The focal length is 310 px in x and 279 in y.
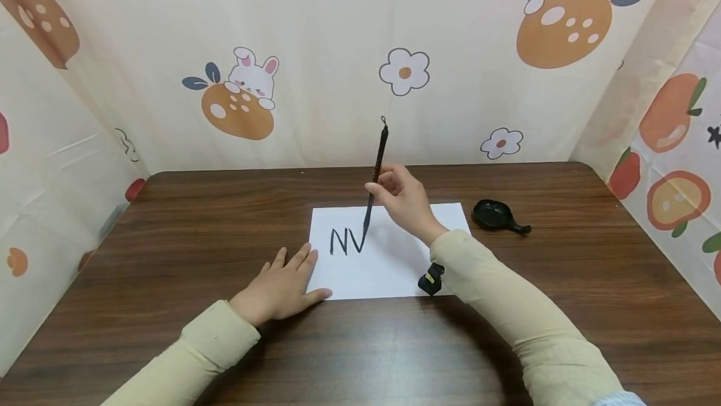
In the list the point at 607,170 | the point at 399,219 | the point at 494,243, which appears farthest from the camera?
the point at 607,170

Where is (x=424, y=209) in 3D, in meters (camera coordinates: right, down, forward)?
(0.093, 0.010, 0.442)

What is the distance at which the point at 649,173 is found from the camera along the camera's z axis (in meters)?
0.53

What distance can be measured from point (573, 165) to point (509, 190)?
0.651 feet

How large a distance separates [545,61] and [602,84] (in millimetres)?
137

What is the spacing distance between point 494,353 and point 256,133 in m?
0.58

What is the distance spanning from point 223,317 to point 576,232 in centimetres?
59.6

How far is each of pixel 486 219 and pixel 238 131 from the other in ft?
1.70

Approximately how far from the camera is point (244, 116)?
0.60m

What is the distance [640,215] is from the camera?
0.56m

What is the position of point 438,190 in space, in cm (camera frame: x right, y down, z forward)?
(16.6, -3.0, 65.7)

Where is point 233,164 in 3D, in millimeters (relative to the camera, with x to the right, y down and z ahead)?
(-283, -95, 706)

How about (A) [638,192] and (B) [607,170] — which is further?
(B) [607,170]

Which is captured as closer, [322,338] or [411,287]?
[322,338]

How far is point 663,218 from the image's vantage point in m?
0.51

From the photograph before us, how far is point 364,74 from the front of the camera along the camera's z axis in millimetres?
538

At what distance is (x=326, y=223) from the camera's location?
59.3 cm

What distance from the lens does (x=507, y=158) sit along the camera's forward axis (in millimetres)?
698

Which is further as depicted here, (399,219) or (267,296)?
(399,219)

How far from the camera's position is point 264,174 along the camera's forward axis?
0.71m

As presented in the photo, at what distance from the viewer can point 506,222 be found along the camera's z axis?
0.57 metres

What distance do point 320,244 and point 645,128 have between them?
0.62 metres

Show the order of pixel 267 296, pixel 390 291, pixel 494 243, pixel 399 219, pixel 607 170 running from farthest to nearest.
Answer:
pixel 607 170, pixel 494 243, pixel 390 291, pixel 399 219, pixel 267 296
